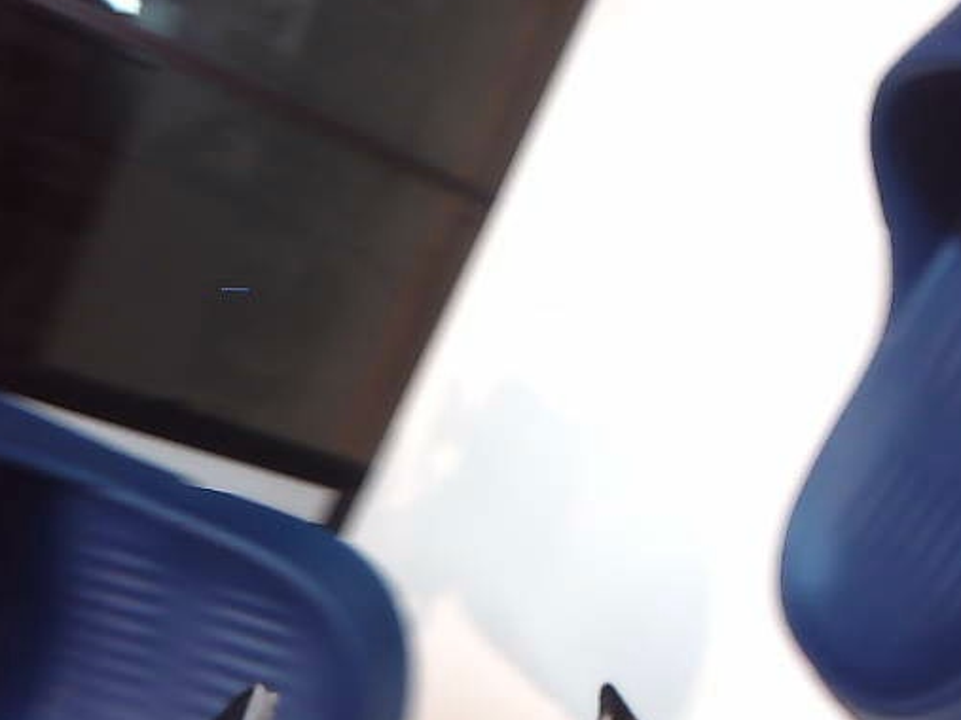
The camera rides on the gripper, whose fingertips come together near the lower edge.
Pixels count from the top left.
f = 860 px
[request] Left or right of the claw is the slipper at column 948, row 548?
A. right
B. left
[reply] A
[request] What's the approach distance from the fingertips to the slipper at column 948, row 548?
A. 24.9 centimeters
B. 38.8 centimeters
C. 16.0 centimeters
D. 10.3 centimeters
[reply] D
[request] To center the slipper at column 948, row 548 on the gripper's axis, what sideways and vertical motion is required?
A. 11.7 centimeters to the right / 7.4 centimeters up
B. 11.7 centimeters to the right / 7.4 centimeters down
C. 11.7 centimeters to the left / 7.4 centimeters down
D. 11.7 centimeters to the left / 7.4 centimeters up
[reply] B
